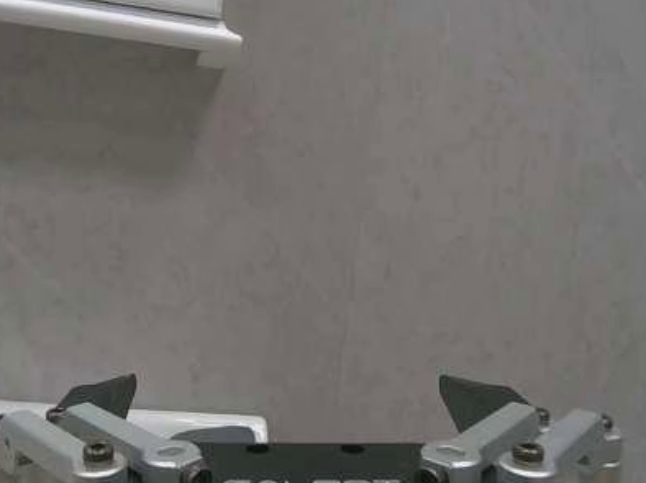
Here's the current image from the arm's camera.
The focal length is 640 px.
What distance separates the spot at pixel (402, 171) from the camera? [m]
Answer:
0.707 m.
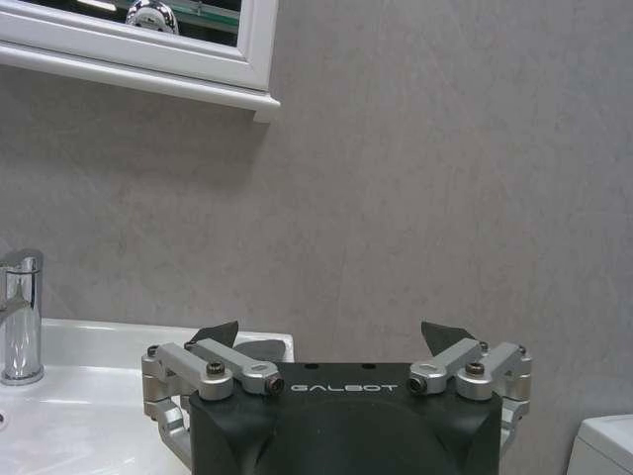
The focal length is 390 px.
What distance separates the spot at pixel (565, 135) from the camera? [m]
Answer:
0.756 m.
